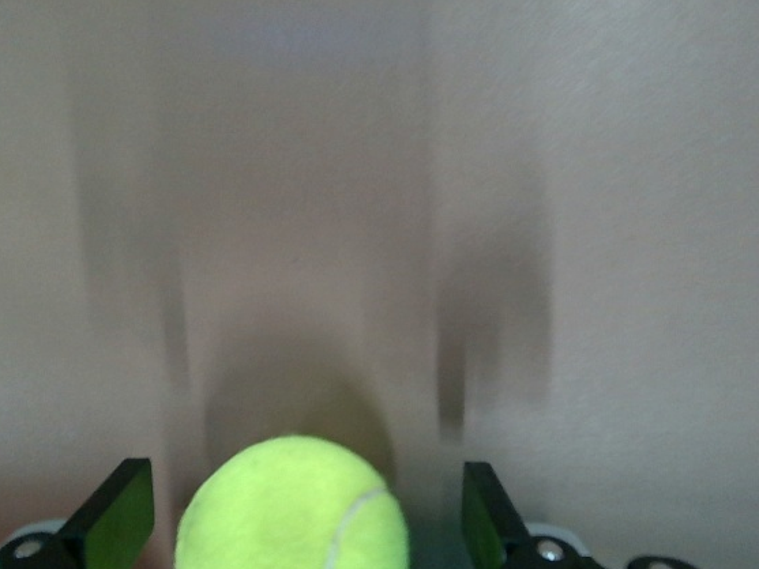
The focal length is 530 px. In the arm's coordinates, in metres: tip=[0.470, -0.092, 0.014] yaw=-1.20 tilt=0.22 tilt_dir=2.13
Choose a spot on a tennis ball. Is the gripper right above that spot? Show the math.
Tennis ball: at (295, 526)
Going straight down, the gripper lands at: (313, 474)
Gap right in the picture ≈ 0.002 m
Gap up in the picture ≈ -0.002 m
Picture right, in the arm's axes = (cos(yaw), sin(yaw)) = (cos(-1.20), sin(-1.20)) = (0.362, -0.932)
Picture up, in the arm's axes = (-sin(yaw), cos(yaw)) = (0.932, 0.362)
Move = gap right × picture right + gap up × picture up = 0.002 × (0.362, -0.932) + (-0.002) × (0.932, 0.362) = (-0.001, -0.003) m
New position = tip + move = (0.470, -0.092) + (-0.001, -0.003) = (0.469, -0.095) m
Length of the move = √((-0.001)² + (-0.003)²) = 0.003 m
Lined up (within 0.02 m)? 0.003 < 0.02, so yes
